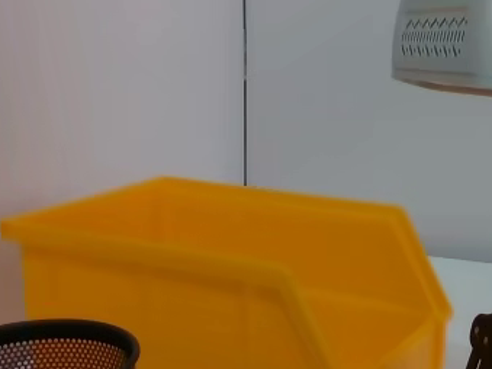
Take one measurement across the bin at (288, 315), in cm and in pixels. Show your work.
Physical size ≈ 23.8 cm
Edges: (27, 303), (441, 357)
Apparent size = √((441 − 27)² + (357 − 303)²) = 418 px
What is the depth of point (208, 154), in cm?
83.8
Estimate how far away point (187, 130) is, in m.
0.798
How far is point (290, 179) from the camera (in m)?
0.905
